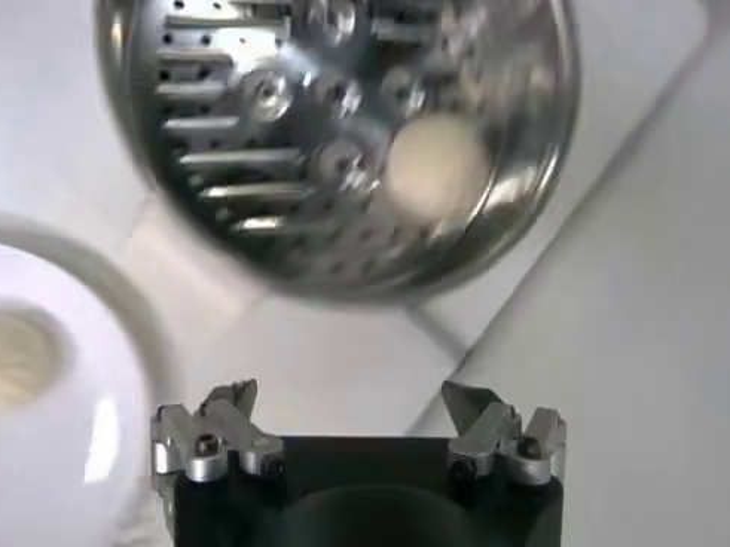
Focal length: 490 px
Query: Quick one: depth of the surface at column 620, row 479? A rough figure will do. Write numbers in words.
Result: Twenty-four inches
Query: Quick one: depth of the surface at column 283, row 510? A rough figure will do. Write numbers in words.
Result: Five inches
Query: Quick one: depth of the surface at column 543, row 335? A rough figure will do. Write numbers in words.
Result: Twenty-two inches
Query: Quick one: depth of the surface at column 238, row 492? A rough figure will do. Write numbers in words.
Result: Five inches
Query: Quick one: depth of the surface at column 428, row 385? A rough figure will do. Write numbers in words.
Result: Twenty-one inches
Query: Quick one: depth of the surface at column 327, row 275? A rough figure will do. Write numbers in words.
Result: Fourteen inches
Query: Work out how far the surface at column 182, row 150 is from the camera's viewpoint. A rough figure will do. Write numbers in words.
Result: Twelve inches
